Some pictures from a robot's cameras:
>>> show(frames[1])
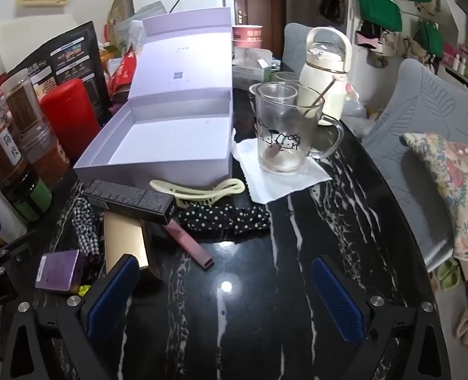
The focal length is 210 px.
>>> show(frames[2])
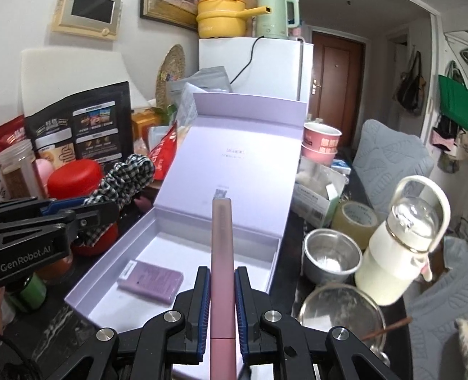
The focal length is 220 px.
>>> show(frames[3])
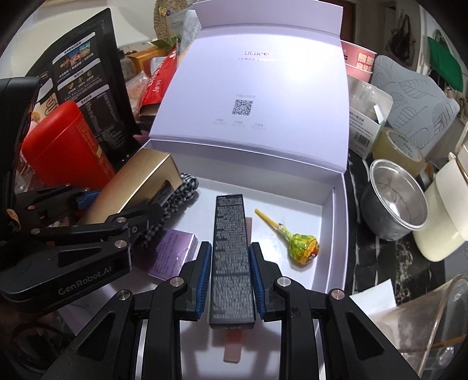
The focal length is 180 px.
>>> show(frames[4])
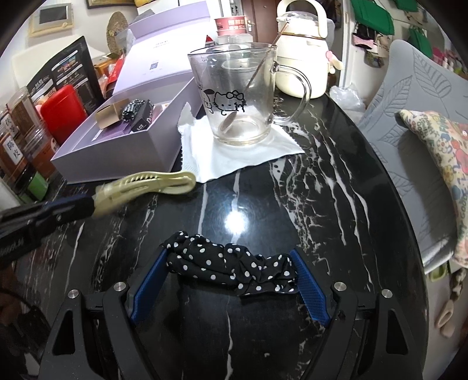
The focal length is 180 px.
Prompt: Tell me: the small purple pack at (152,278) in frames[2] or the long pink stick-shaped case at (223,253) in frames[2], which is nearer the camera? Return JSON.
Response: {"value": "long pink stick-shaped case"}

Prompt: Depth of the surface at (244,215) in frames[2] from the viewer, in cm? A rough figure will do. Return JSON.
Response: {"value_cm": 33}

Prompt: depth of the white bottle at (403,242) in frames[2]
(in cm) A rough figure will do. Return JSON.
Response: {"value_cm": 21}

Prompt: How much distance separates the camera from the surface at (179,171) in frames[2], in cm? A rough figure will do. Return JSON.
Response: {"value_cm": 39}

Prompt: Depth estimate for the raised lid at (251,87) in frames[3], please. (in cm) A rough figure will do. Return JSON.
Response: {"value_cm": 17}

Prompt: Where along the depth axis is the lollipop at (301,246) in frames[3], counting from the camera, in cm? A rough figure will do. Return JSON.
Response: {"value_cm": 14}

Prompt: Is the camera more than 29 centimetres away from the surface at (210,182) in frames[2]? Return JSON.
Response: {"value": true}

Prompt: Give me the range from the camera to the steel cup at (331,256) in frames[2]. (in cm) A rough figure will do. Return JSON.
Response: {"value_cm": 34}

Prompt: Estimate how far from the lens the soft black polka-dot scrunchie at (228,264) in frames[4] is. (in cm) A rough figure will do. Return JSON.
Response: {"value_cm": 10}

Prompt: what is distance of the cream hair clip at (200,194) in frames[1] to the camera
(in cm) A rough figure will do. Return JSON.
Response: {"value_cm": 24}

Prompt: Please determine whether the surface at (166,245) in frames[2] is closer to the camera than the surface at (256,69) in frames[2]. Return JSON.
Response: {"value": true}

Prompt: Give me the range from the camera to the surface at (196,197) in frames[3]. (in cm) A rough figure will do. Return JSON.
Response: {"value_cm": 21}

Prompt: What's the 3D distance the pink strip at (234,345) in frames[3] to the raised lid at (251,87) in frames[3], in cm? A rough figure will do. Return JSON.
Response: {"value_cm": 24}

